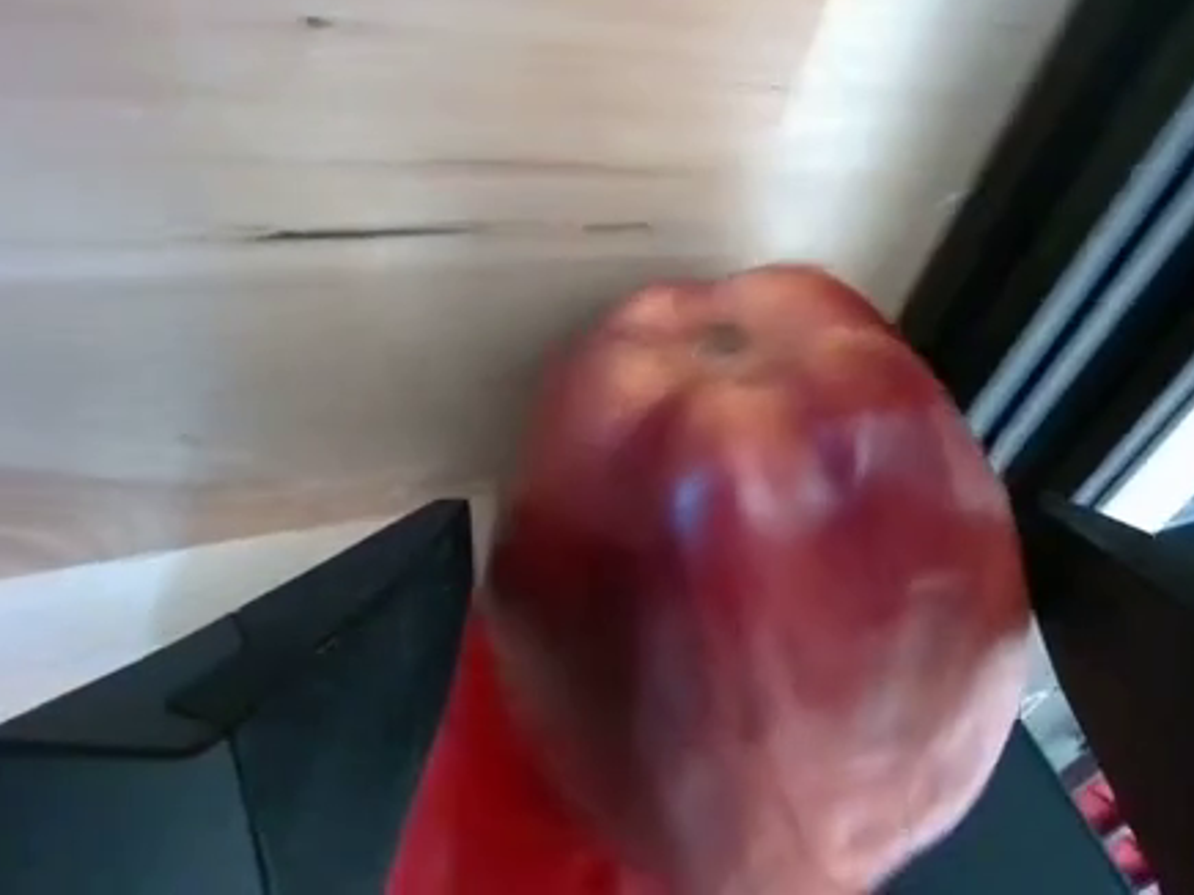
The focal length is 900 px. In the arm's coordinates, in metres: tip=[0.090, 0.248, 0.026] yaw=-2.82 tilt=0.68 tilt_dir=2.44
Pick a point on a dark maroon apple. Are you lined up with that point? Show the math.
Dark maroon apple: at (758, 591)
Spot straight below the gripper: (773, 556)
Offset right in the image ≈ -0.008 m
Offset up in the image ≈ 0.017 m (measured in the arm's xy plane; from this camera angle, the point appears below the landing spot)
Image right, in the arm's axes = (cos(yaw), sin(yaw)) = (cos(-2.82), sin(-2.82)) = (-0.949, -0.316)
Image up, in the arm's axes = (-sin(yaw), cos(yaw)) = (0.316, -0.949)
Move = offset right * image right + offset up * image up = -0.008 * (-0.949, -0.316) + 0.017 * (0.316, -0.949) = (0.013, -0.014) m
Goal = tip + move = (0.090, 0.248) + (0.013, -0.014) = (0.103, 0.234) m
Distance to move = sqrt(0.013^2 + (-0.014)^2) = 0.019 m
Lined up (within 0.02 m)? 0.019 < 0.02, so yes
